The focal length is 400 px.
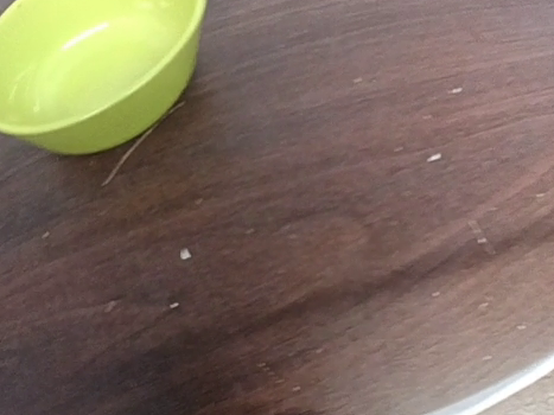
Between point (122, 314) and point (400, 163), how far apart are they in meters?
0.140

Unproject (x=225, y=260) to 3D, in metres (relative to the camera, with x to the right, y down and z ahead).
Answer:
(-0.021, 0.021, 0.162)

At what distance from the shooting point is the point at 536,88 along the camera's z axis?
19.8 cm

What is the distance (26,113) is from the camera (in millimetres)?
166

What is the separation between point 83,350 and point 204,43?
0.166 metres

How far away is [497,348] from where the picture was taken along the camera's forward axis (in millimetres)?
145

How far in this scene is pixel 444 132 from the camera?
0.184 meters

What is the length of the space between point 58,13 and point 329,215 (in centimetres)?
17.6

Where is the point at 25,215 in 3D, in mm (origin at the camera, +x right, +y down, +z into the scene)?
(-125, 1, 172)

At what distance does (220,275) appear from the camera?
6.29 inches

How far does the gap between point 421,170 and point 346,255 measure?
0.055m

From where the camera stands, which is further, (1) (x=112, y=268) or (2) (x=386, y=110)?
(2) (x=386, y=110)

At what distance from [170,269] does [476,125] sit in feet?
0.539

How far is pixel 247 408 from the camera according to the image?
140 mm

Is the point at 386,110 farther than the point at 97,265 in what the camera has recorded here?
Yes

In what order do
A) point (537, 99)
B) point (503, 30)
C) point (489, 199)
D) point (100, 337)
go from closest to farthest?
point (100, 337)
point (489, 199)
point (537, 99)
point (503, 30)

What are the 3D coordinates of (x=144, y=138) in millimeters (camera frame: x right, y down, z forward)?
(-64, -34, 185)

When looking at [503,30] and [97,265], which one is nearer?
[97,265]

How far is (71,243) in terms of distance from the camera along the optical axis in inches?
6.54

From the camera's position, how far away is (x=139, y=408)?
0.458 ft

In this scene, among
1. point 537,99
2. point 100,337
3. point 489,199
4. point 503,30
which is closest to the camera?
point 100,337

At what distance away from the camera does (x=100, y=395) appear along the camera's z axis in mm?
141

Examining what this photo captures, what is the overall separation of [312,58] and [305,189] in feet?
0.252
